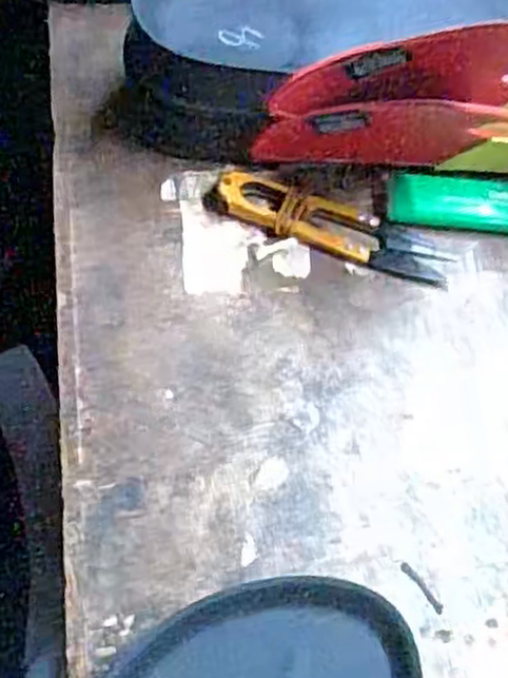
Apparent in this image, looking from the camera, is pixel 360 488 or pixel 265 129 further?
pixel 265 129

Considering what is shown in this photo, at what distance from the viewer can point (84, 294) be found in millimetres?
318

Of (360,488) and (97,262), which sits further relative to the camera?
(97,262)

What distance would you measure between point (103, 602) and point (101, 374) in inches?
3.30

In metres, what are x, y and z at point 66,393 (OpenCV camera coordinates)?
(-0.070, 0.020, 0.299)

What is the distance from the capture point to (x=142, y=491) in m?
0.286

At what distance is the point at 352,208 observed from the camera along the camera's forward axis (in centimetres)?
34.4

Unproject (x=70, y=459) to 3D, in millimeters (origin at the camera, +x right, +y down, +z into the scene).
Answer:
(-66, 43, 289)

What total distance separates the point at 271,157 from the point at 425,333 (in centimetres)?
9.8

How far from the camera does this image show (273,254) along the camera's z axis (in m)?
0.334

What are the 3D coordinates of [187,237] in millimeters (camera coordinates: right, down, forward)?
(-28, -42, 339)

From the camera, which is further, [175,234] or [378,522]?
[175,234]

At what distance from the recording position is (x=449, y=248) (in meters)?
0.341

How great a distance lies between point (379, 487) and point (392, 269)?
0.094 m

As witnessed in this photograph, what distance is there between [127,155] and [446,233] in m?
0.141

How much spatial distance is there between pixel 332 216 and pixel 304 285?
0.034 m

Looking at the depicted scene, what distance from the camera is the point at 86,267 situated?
32.6 centimetres

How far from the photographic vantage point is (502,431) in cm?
30.5

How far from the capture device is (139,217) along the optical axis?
1.114 ft

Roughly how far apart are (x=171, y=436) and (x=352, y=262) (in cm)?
10.7

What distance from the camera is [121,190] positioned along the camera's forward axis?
34.6 centimetres
